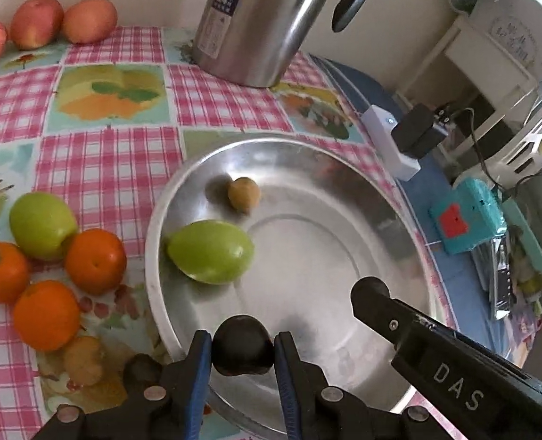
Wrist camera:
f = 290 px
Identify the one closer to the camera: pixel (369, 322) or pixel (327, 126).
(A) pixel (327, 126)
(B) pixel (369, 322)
B
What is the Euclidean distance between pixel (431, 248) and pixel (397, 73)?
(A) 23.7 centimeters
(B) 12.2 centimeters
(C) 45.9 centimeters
C
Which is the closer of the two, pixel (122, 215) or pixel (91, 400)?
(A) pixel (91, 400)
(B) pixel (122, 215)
A
